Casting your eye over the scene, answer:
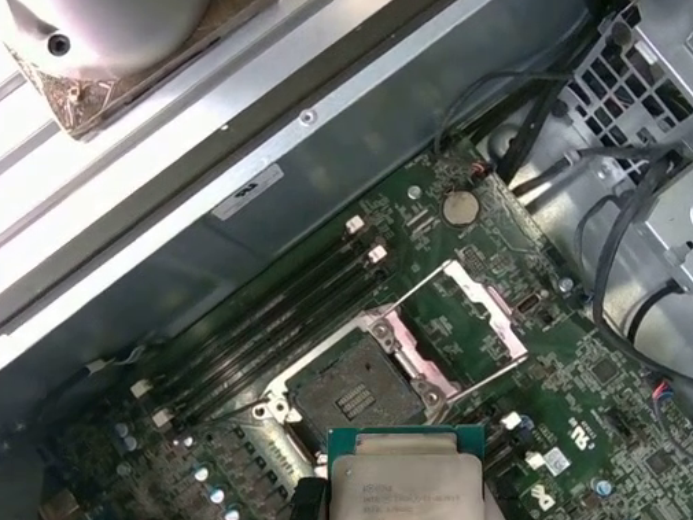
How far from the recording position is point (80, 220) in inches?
13.82

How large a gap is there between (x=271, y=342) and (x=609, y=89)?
227mm

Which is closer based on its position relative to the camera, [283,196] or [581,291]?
[283,196]

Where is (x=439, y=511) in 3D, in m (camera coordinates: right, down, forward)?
(0.026, 0.070, 0.147)

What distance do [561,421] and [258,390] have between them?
0.562 ft

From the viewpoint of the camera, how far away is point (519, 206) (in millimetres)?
310

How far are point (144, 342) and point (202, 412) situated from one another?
50 millimetres

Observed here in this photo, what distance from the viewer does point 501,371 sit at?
0.979ft

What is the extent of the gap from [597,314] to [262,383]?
7.35 inches

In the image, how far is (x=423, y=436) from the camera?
0.158 m

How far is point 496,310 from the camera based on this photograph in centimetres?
30.2

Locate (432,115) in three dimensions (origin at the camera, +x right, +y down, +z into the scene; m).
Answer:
(0.044, -0.072, 0.277)

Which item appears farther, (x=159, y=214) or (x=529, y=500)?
(x=529, y=500)

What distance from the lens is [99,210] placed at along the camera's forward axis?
0.350m

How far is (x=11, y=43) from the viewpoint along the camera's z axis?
33.3cm

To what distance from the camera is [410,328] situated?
0.306 metres

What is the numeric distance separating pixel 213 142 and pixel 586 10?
23.5cm

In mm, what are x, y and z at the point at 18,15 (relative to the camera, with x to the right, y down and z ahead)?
(-178, -133, 311)

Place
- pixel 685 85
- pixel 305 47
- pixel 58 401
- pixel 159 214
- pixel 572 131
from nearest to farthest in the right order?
pixel 159 214
pixel 685 85
pixel 58 401
pixel 572 131
pixel 305 47

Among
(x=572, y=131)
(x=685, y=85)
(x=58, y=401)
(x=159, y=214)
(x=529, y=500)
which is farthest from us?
(x=572, y=131)

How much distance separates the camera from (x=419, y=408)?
296 mm

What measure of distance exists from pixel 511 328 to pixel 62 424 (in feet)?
0.844

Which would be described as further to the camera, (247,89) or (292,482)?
(247,89)
